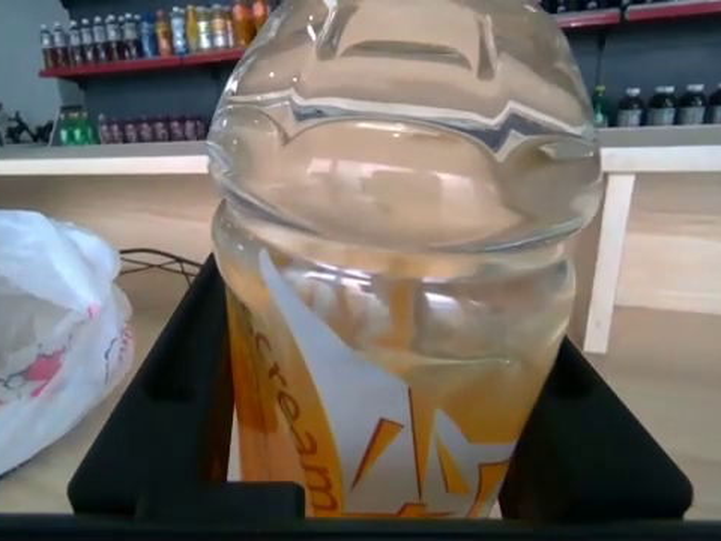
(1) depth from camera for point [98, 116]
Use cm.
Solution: 220.8 centimeters
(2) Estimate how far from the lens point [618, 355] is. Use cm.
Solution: 45.0 centimeters
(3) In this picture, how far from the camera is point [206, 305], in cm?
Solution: 9.6 centimeters
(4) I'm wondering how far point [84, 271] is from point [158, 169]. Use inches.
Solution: 5.6 inches
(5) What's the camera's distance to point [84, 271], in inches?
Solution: 16.5 inches
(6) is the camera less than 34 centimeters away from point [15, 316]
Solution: No
